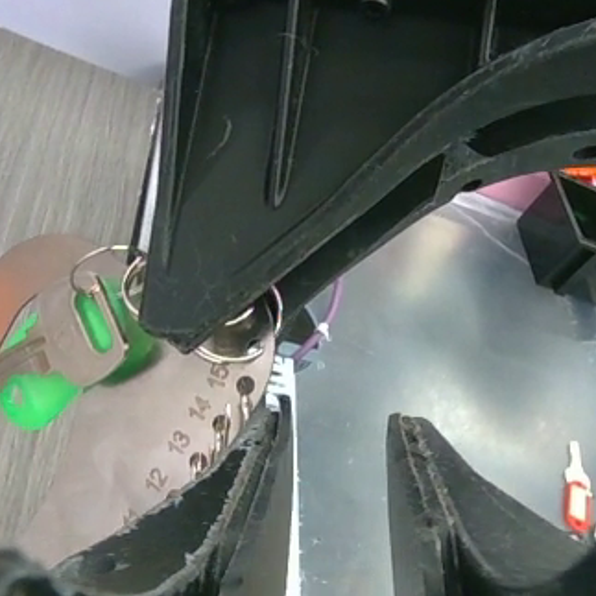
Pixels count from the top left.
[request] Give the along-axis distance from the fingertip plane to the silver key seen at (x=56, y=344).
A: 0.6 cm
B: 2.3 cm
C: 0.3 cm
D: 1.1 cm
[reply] B
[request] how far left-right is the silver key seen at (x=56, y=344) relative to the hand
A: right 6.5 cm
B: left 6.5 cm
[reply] B
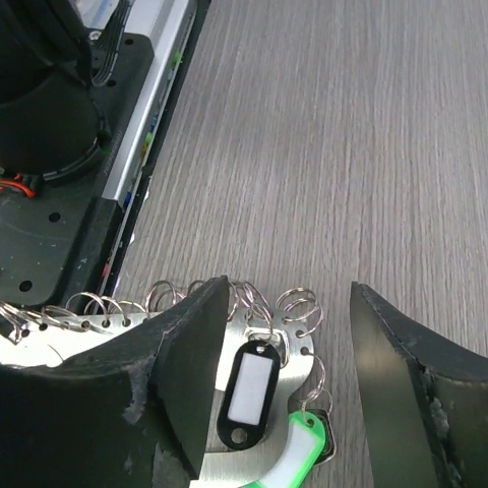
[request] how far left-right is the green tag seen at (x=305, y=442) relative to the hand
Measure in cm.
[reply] Right 0.8 cm
